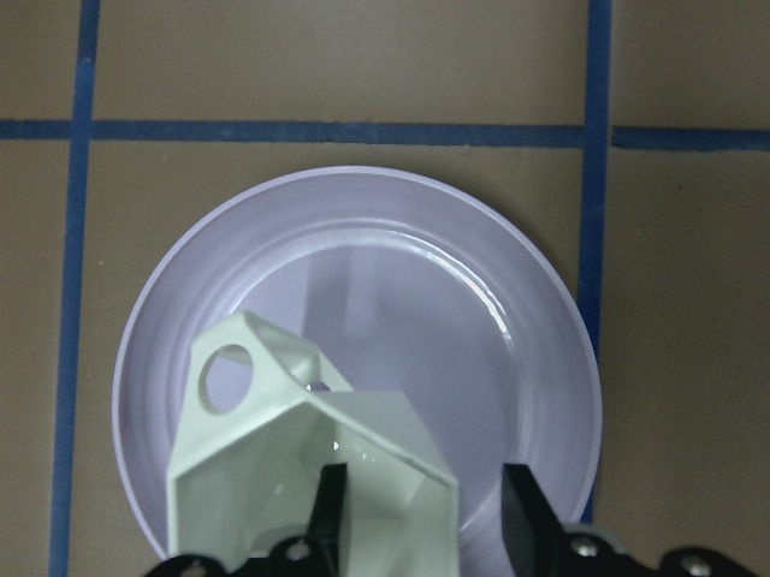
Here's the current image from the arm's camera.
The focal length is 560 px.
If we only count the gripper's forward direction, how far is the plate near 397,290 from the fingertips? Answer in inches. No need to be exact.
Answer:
3 inches
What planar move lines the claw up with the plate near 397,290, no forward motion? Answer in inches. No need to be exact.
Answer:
Left: 0 inches / up: 2 inches
